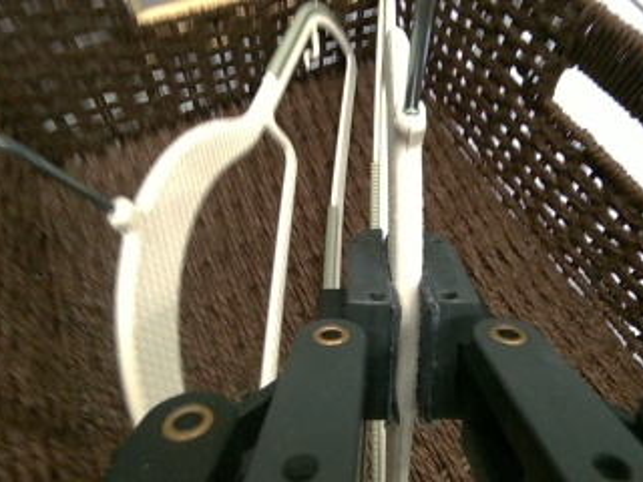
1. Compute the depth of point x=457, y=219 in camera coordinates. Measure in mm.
252 millimeters.
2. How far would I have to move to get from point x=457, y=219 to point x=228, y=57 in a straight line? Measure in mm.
172 millimeters.
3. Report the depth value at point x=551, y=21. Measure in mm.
188 millimeters.
